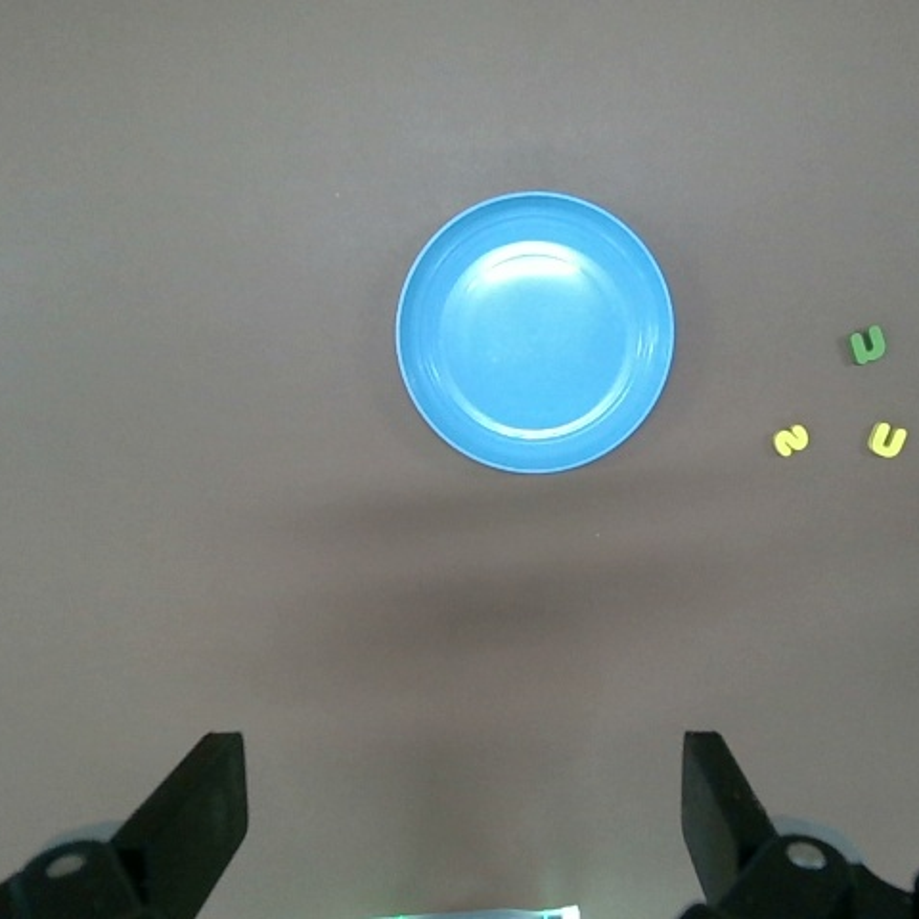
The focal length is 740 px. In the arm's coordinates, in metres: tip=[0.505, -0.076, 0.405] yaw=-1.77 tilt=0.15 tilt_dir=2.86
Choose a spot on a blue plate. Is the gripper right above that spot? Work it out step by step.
Blue plate: pixel (535, 314)
Spot straight below the gripper: (505, 425)
Gap right in the picture: about 0.024 m
Gap up in the picture: about 0.080 m
Picture right, in the arm's axes = (cos(yaw), sin(yaw)) = (cos(-1.77), sin(-1.77)) = (-0.198, -0.980)
Picture up, in the arm's axes = (-sin(yaw), cos(yaw)) = (0.980, -0.198)
Move = gap right * picture right + gap up * picture up = 0.024 * (-0.198, -0.980) + 0.080 * (0.980, -0.198) = (0.074, -0.039) m
Goal = tip + move = (0.505, -0.076) + (0.074, -0.039) = (0.579, -0.115) m
Length of the move = sqrt(0.074^2 + (-0.039)^2) = 0.084 m
Lined up (within 0.02 m)? 0.084 >= 0.02, so no
